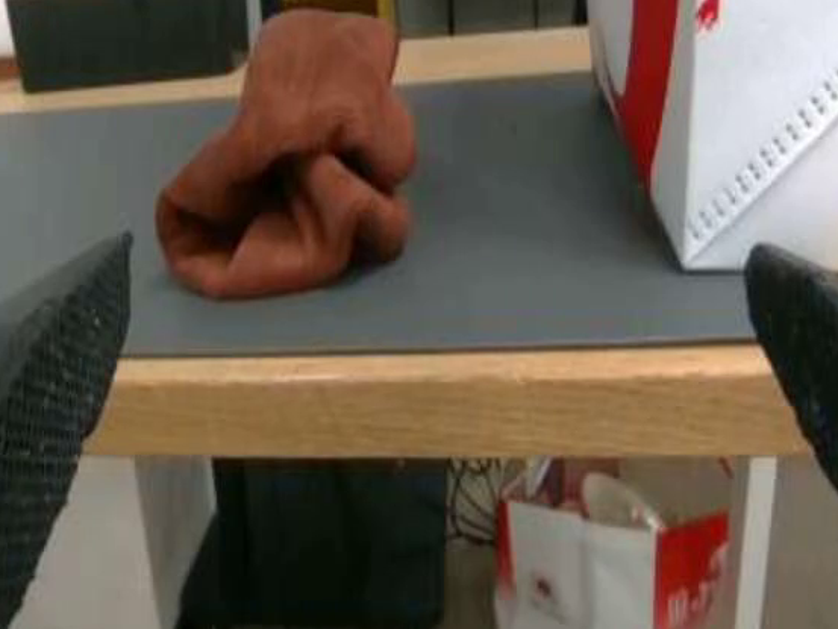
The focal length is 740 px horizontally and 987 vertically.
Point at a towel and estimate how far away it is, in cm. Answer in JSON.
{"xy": [288, 199], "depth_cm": 29.5}
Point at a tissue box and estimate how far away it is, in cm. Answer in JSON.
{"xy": [152, 29], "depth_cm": 76.2}
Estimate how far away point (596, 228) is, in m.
0.312
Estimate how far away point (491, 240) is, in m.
0.314
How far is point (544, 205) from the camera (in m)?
0.344
